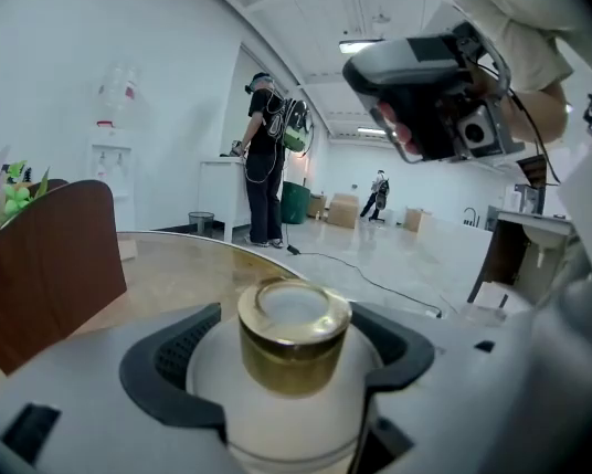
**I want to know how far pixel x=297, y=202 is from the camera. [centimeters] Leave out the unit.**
280.1

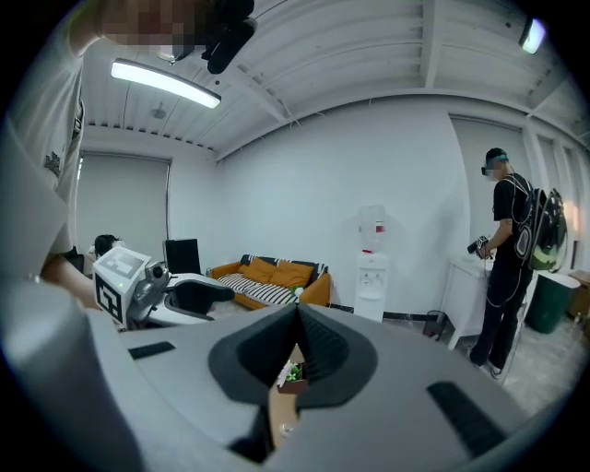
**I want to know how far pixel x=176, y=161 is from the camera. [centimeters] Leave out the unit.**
207.6

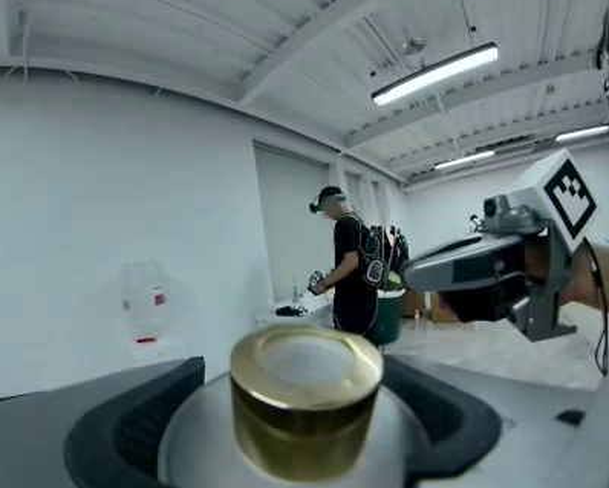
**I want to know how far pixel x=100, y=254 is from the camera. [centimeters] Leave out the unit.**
118.2

